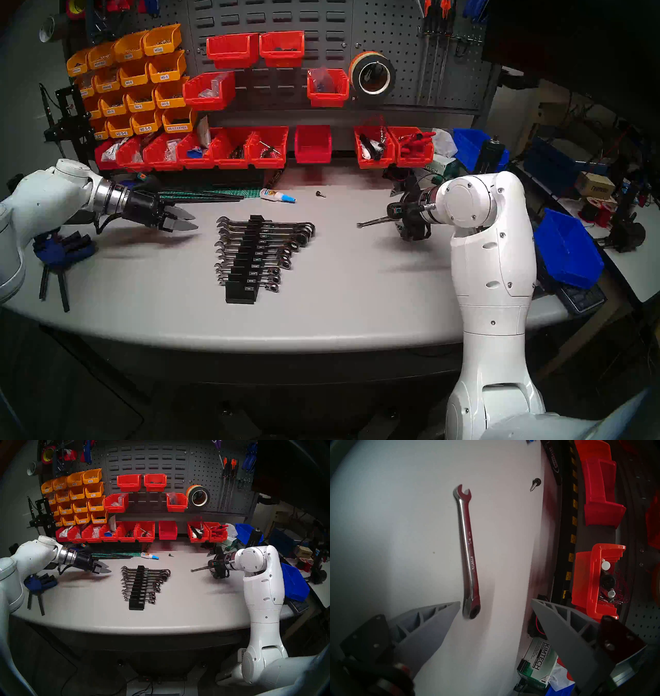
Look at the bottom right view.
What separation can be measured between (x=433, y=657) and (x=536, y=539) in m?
0.250

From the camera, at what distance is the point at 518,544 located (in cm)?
19.6

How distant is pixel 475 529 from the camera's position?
123 millimetres

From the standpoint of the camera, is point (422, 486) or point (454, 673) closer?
point (422, 486)

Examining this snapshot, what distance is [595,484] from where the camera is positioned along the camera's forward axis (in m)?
0.174

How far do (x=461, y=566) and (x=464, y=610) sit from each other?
45 mm

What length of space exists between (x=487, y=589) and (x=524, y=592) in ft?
0.368

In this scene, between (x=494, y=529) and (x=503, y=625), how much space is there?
5.65 inches

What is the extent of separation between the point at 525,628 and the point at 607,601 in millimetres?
170

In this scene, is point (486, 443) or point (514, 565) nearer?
point (486, 443)

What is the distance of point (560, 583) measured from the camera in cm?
41.9

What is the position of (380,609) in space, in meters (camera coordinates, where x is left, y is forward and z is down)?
(0.071, 0.068, 0.027)

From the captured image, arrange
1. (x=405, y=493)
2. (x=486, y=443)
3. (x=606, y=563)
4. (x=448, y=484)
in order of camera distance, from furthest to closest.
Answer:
(x=606, y=563), (x=486, y=443), (x=448, y=484), (x=405, y=493)

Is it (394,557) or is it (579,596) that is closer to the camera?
(394,557)

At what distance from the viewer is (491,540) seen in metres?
0.144

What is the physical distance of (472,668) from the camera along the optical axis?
0.471 ft

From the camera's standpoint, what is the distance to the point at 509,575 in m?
0.185

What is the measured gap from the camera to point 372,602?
6.4 cm

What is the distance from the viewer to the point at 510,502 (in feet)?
0.548

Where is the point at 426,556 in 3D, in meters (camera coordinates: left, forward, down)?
(0.049, 0.089, -0.008)

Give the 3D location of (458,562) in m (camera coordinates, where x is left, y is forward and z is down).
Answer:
(0.031, 0.112, -0.004)

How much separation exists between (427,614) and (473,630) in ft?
0.262

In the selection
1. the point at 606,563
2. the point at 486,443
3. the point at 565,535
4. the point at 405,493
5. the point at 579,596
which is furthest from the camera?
the point at 565,535
